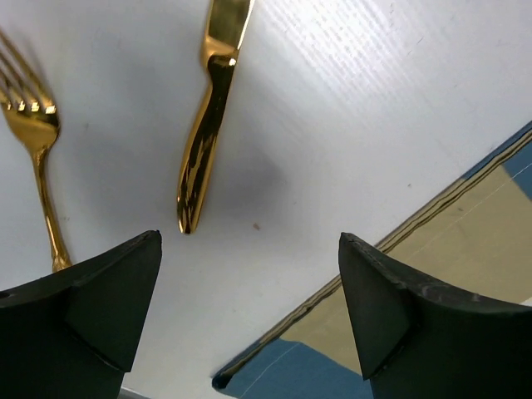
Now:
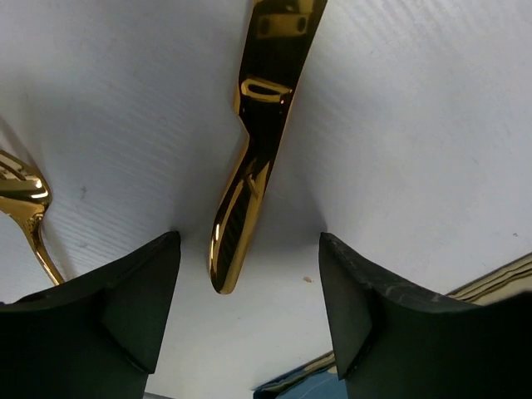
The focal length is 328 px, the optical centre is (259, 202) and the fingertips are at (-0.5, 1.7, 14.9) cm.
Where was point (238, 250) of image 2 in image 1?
[201, 187]
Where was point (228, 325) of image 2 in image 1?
[189, 279]
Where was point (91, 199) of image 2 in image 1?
[92, 134]
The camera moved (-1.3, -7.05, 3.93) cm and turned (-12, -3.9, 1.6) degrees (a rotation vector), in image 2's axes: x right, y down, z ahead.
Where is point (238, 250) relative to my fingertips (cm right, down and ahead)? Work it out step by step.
Same point in image 1: (201, 187)
Lens distortion: small
With the camera's turn undone = (201, 187) rotated by (12, 3.9, -1.6) degrees = (221, 118)
Shift in y = 118 - 250 = -132 px
Pixels from centre = 118 - 202 = -84 px
Depth = (focal length * move down - pixels from centre * move ahead) / shift = (328 * (-7.05) - (-84) * 3.93) / (-132) = (-2312.4 - (-330.12)) / (-132) = -1982.28 / (-132) = 15.0 cm
Right of the camera = (x - centre x) * depth / focal length = (238 - 259) * 15.0 / 328 = -1.0 cm
Down from the camera = (y - centre y) * depth / focal length = (250 - 202) * 15.0 / 328 = 2.2 cm
From the fingertips = (right, down, depth) - fingertips = (-1.0, 2.2, 15.0) - (-0.5, 1.7, 14.9) = (-0.5, 0.5, 0.1) cm
Would the fingertips close on that exact spot? yes
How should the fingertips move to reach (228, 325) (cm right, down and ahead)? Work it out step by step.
Same point in image 1: (189, 279)
Lens distortion: small
With the camera's turn undone = (189, 279) rotated by (12, 3.9, -1.6) degrees = (215, 210)
Shift in y = 210 - 325 = -115 px
Pixels from centre = 210 - 202 = 8 px
Depth = (focal length * move down - pixels from centre * move ahead) / shift = (328 * (-7.05) - 8 * 3.93) / (-115) = (-2312.4 - 31.44) / (-115) = -2343.84 / (-115) = 20.4 cm
Right of the camera = (x - centre x) * depth / focal length = (228 - 259) * 20.4 / 328 = -1.9 cm
Down from the camera = (y - centre y) * depth / focal length = (325 - 202) * 20.4 / 328 = 7.6 cm
From the fingertips = (right, down, depth) - fingertips = (-1.9, 7.6, 20.4) - (-0.5, 1.7, 14.9) = (-1.4, 5.9, 5.5) cm
Would the fingertips close on that exact spot? no
